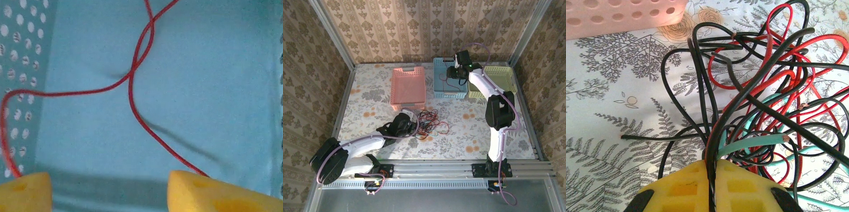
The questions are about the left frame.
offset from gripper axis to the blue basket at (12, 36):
Left by 7.2 cm; up by 1.1 cm.
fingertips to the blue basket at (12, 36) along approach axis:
13.7 cm.
